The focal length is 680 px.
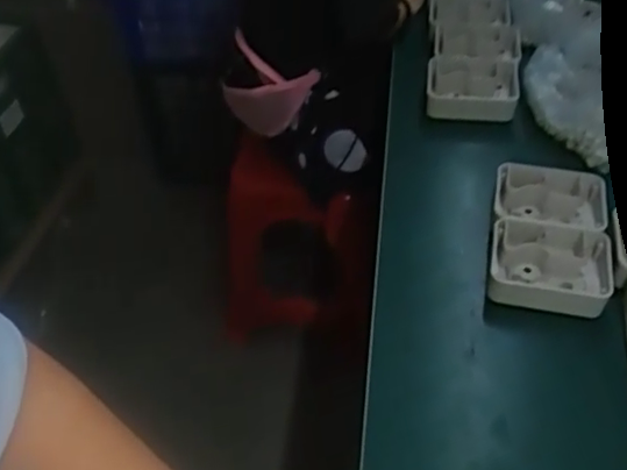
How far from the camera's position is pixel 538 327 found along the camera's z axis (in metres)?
0.73

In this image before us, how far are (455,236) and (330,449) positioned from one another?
313mm

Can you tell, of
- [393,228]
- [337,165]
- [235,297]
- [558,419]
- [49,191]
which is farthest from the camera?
[49,191]

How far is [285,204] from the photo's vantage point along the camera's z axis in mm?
1273

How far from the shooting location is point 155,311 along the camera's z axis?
142.9cm

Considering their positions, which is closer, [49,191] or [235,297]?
[235,297]

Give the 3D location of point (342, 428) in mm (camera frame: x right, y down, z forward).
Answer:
(37, 248, 874)

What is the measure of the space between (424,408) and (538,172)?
1.057 ft

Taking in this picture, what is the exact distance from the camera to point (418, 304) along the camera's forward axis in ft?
2.50

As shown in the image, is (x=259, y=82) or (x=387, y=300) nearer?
(x=387, y=300)

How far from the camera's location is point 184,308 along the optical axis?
56.30 inches

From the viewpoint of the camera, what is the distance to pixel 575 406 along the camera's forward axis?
664 mm

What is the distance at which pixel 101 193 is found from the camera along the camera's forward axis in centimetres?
177.5

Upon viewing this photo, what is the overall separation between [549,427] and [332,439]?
1.017 feet

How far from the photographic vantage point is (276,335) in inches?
56.67

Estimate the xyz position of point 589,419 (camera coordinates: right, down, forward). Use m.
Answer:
(0.263, 0.176, 0.650)

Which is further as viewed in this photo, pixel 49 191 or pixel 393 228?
pixel 49 191

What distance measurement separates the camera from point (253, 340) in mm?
1447

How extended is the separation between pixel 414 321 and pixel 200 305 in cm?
76.7

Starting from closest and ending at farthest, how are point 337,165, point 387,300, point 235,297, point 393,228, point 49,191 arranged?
point 387,300 → point 393,228 → point 337,165 → point 235,297 → point 49,191

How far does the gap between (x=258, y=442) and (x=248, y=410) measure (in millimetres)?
72

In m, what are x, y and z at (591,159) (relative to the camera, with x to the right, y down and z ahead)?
(0.353, -0.095, 0.867)

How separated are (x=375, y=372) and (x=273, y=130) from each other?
573 millimetres
